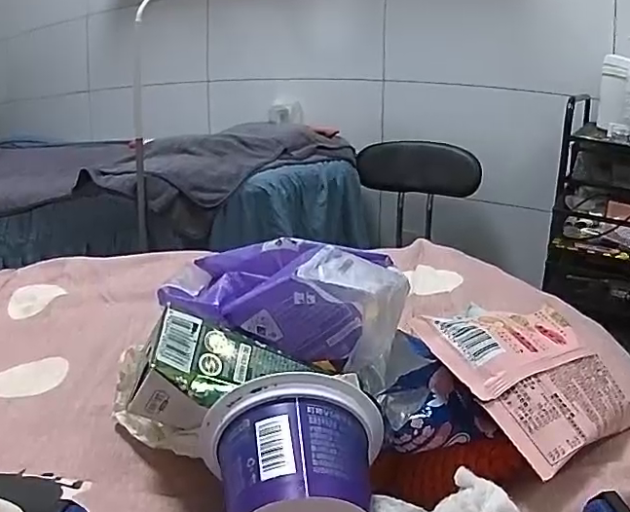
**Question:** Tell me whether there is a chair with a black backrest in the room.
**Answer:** Yes, a chair with a black backrest stands near the far wall.

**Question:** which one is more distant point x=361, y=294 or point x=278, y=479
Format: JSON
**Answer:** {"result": "point x=361, y=294"}

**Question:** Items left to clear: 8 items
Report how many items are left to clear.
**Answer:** There are 8 items left to clear.

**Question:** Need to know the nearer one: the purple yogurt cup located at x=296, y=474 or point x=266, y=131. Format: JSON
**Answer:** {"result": "purple yogurt cup located at x=296, y=474"}

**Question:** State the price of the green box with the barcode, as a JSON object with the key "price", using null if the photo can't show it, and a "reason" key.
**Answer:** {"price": null, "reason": "The photo doesn't show what the green box cost."}

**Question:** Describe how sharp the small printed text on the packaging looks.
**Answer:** The small printed text is soft and blurry, so most of it can't be read clearly.

